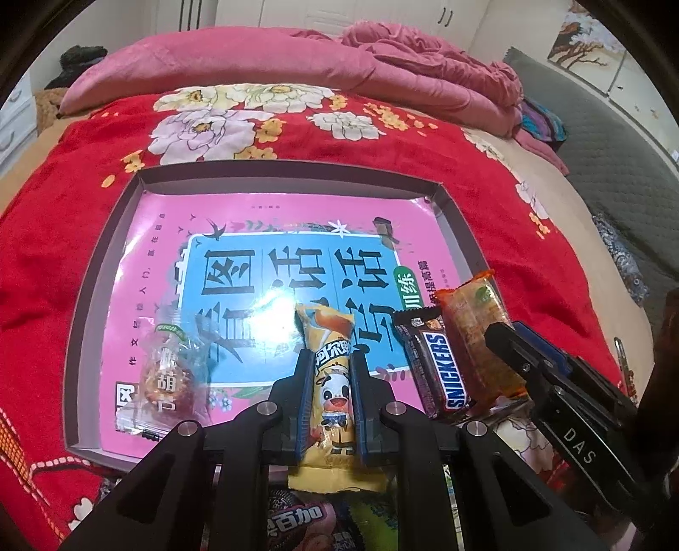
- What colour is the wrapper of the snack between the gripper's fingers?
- It is mostly yellow.
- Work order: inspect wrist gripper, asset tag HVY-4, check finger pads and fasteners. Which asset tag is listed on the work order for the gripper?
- HVY-4
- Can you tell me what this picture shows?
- A black gripper is holding a snack packet over a shallow box with other wrapped snacks in and around it, all on a bed with a floral cover.
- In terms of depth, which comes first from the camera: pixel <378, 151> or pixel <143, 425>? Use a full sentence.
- Looking at pixel <378, 151> and pixel <143, 425>, what sits nearer the lens is pixel <143, 425>.
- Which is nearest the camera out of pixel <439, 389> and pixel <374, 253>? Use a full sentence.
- Between pixel <439, 389> and pixel <374, 253>, the one closer to the camera is pixel <439, 389>.
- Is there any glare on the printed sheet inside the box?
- Yes, there is a bright patch of reflected light on its blue area.
